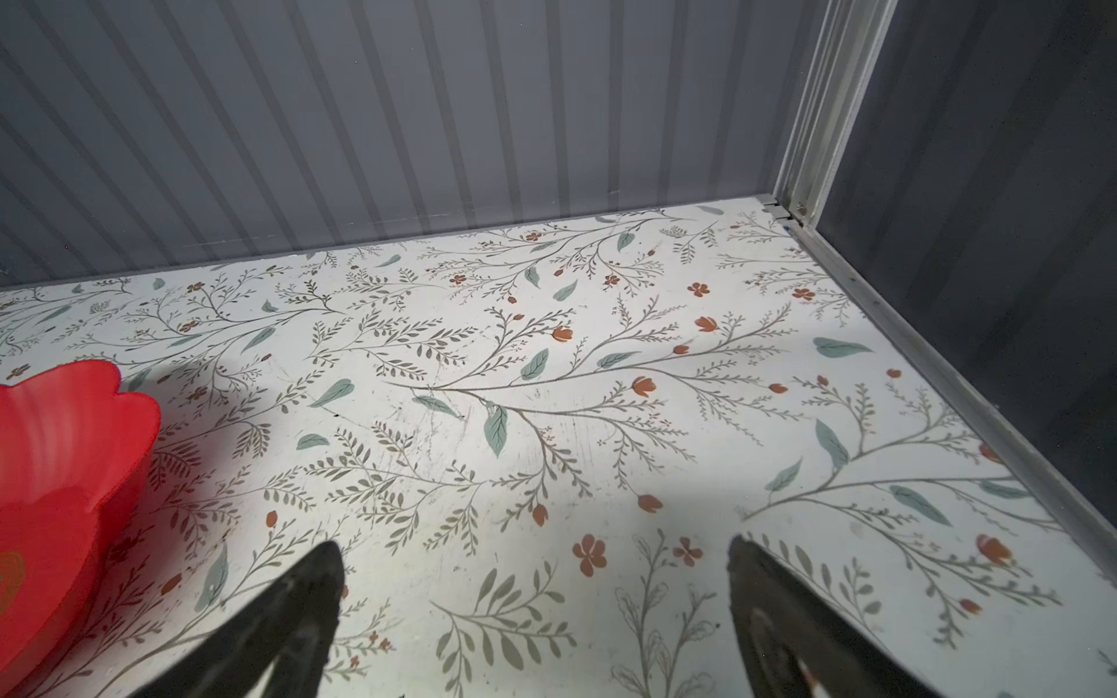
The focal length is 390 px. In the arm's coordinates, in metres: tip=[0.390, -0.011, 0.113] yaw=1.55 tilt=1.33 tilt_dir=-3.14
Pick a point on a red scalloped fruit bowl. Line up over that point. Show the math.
Red scalloped fruit bowl: at (79, 432)
Where the gripper would land: (560, 670)
Offset right in the image ≈ -0.309 m
Offset up in the image ≈ 0.123 m
Image right, in the arm's axes = (cos(yaw), sin(yaw)) = (cos(1.55), sin(1.55)) = (0.021, 1.000)
Image up, in the arm's axes = (-sin(yaw), cos(yaw)) = (-1.000, 0.021)
Move = offset right · image right + offset up · image up = -0.309 · (0.021, 1.000) + 0.123 · (-1.000, 0.021) = (-0.129, -0.306) m
Goal = tip + move = (0.390, -0.011) + (-0.129, -0.306) = (0.261, -0.317) m
Length of the move = √((-0.129)² + (-0.306)²) = 0.332 m
Lined up to begin with (within 0.02 m)? 0.332 ≥ 0.02, so no
